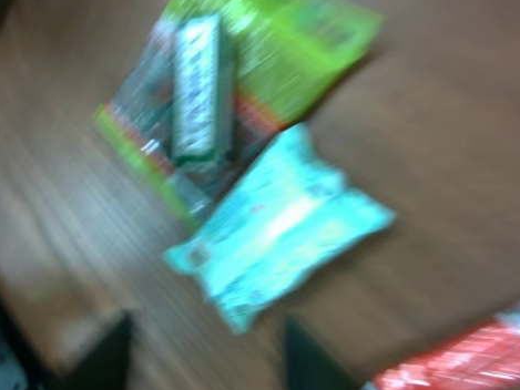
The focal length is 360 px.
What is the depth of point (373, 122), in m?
0.224
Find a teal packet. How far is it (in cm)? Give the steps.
Pixel: (291, 217)
Edge pixels: (212, 300), (341, 172)
Size in pixels = sqrt((341 - 212)^2 + (300 - 172)^2) = 182 px
Physical size: about 11.6 cm
Depth = focal length * physical size / size in pixels = 360 * 11.6 / 182 = 22.9 cm
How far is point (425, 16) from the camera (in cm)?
21.2
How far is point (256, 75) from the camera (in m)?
0.234
